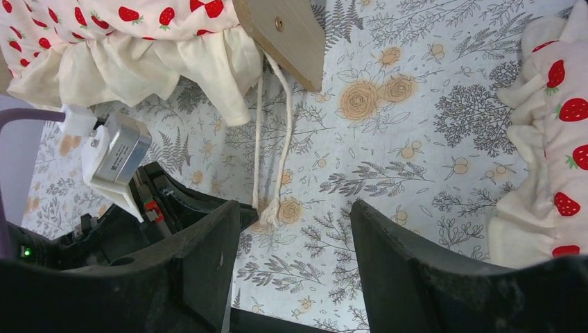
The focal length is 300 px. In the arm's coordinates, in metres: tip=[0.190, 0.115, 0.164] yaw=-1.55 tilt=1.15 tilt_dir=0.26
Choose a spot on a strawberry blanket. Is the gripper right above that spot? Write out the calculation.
Strawberry blanket: at (537, 232)
Where the gripper would land: (376, 220)
Offset right in the image ≈ 0.119 m
Offset up in the image ≈ -0.011 m
Image right, in the arm's axes = (cos(yaw), sin(yaw)) = (cos(-1.55), sin(-1.55)) = (0.021, -1.000)
Image up, in the arm's axes = (-sin(yaw), cos(yaw)) = (1.000, 0.021)
Move = offset right × image right + offset up × image up = 0.119 × (0.021, -1.000) + (-0.011) × (1.000, 0.021) = (-0.009, -0.119) m
New position = tip + move = (0.190, 0.115) + (-0.009, -0.119) = (0.181, -0.004) m
Distance to move = √((-0.009)² + (-0.119)²) = 0.119 m
Lined up (within 0.02 m)? 0.119 ≥ 0.02, so no
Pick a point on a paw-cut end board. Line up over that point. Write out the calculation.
Paw-cut end board: at (295, 44)
Where the gripper would land: (376, 220)
Offset right in the image ≈ -0.052 m
Offset up in the image ≈ 0.166 m
Image right, in the arm's axes = (cos(yaw), sin(yaw)) = (cos(-1.55), sin(-1.55)) = (0.021, -1.000)
Image up, in the arm's axes = (-sin(yaw), cos(yaw)) = (1.000, 0.021)
Move = offset right × image right + offset up × image up = -0.052 × (0.021, -1.000) + 0.166 × (1.000, 0.021) = (0.165, 0.055) m
New position = tip + move = (0.190, 0.115) + (0.165, 0.055) = (0.355, 0.170) m
Distance to move = √(0.165² + 0.055²) = 0.174 m
Lined up to begin with (within 0.02 m)? 0.174 ≥ 0.02, so no
